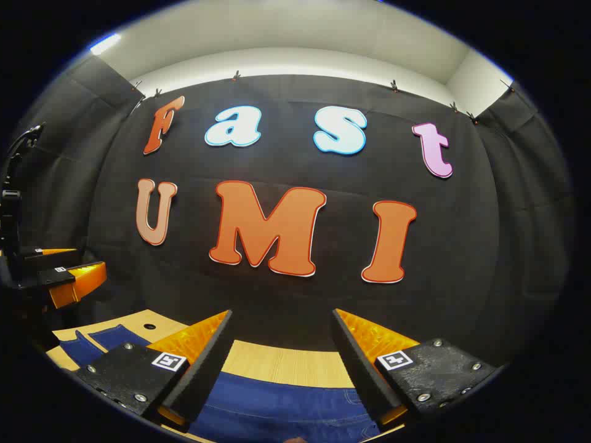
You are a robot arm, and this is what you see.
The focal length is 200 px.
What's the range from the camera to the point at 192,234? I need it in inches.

25.6 in

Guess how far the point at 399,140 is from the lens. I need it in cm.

62.1 cm

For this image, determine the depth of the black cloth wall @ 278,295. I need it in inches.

25.4 in

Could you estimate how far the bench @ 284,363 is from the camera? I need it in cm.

54.6 cm

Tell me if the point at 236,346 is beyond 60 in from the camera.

no

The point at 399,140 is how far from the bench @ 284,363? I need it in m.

1.031 m

